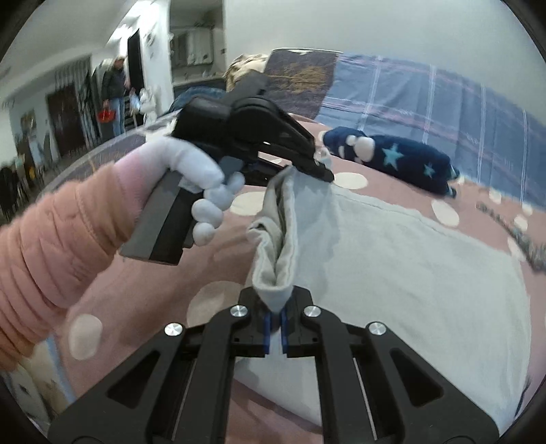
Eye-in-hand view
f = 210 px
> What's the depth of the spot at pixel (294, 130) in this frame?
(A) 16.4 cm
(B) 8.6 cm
A
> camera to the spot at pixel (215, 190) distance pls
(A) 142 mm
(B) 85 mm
A
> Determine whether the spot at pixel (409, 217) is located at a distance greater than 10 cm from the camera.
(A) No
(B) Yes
B
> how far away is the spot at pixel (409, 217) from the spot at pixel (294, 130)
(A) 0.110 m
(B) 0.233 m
B
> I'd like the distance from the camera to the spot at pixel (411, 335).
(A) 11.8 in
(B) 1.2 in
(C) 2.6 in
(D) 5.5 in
D
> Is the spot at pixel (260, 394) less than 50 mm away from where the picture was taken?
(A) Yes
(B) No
B
